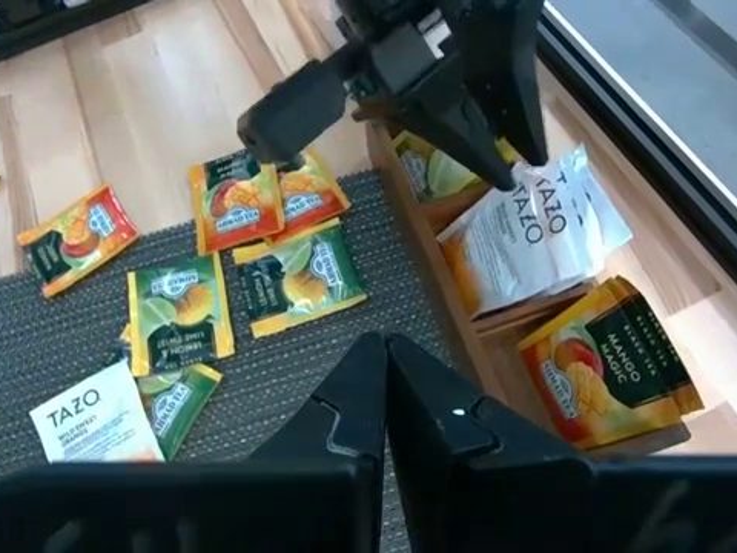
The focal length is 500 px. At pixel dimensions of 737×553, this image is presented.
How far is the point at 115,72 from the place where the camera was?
0.417 metres

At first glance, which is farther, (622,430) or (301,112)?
(622,430)

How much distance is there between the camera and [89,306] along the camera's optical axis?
0.333m

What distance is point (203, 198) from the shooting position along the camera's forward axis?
35.8 centimetres

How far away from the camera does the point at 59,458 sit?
0.291 m

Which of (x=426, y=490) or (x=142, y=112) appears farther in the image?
(x=142, y=112)

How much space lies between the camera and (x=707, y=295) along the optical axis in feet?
1.039

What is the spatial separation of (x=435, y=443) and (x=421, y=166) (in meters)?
0.273

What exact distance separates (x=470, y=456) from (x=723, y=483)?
0.029m

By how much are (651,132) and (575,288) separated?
15.5 cm

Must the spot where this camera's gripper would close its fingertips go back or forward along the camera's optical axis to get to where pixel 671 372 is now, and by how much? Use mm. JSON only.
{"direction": "forward", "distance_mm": 112}

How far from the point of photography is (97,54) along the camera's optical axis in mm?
427

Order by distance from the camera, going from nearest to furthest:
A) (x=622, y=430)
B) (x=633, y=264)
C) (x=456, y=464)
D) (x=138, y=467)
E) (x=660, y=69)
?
(x=138, y=467) < (x=456, y=464) < (x=622, y=430) < (x=633, y=264) < (x=660, y=69)

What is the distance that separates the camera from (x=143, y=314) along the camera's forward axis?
12.75 inches

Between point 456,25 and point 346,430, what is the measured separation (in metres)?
0.202

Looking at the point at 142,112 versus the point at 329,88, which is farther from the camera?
the point at 142,112

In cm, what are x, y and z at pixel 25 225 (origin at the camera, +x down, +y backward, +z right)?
(-3.9, -36.1, -25.8)

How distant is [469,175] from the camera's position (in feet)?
0.998

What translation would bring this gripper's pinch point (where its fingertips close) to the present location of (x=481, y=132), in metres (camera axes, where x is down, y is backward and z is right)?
(-0.080, -0.110, 0.044)

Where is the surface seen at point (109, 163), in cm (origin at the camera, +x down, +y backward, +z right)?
(-8.8, -37.9, -20.2)

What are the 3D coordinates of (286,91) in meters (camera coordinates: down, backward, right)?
(-0.065, -0.173, -0.029)

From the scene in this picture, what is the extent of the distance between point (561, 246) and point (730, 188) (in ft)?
4.276

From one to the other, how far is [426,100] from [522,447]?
0.542ft

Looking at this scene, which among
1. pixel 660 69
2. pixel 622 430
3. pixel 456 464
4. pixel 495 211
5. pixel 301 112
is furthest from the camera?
pixel 660 69

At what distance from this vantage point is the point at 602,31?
1496 mm

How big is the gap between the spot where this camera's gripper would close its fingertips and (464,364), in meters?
0.182

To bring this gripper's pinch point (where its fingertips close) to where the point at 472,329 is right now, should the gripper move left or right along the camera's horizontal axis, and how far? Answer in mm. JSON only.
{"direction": "right", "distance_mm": 49}
